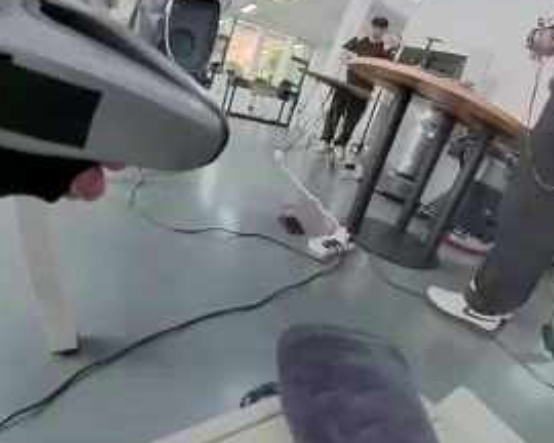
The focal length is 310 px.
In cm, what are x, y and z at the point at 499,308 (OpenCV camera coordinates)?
(77.9, 27.5, 87.6)

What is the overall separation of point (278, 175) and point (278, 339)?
1.613 meters

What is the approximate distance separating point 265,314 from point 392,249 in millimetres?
891

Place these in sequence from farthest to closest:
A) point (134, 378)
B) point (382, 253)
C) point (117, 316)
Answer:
point (382, 253) → point (117, 316) → point (134, 378)

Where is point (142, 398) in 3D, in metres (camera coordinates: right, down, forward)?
(-0.277, 0.310, 0.540)

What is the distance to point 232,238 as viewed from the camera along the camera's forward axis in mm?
1226

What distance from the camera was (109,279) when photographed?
871 millimetres

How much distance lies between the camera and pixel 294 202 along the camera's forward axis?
5.866ft

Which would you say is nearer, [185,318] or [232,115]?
[185,318]

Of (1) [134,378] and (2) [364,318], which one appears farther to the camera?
(2) [364,318]

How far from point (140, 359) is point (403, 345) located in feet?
2.261

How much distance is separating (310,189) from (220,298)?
4.436ft

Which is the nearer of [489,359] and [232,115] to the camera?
[489,359]

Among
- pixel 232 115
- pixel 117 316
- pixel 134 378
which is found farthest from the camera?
pixel 232 115

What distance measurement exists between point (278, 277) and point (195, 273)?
0.254 metres

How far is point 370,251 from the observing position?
1.392 m

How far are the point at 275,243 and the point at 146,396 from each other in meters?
0.800

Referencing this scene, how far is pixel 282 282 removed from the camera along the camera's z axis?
1006mm

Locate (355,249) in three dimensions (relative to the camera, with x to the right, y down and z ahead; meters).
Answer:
(0.350, 0.116, 1.386)

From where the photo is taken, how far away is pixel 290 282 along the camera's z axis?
3.336 feet

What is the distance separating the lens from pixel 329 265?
1.176 meters

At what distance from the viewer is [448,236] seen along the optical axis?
1.847m

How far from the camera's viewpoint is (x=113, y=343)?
0.659 metres
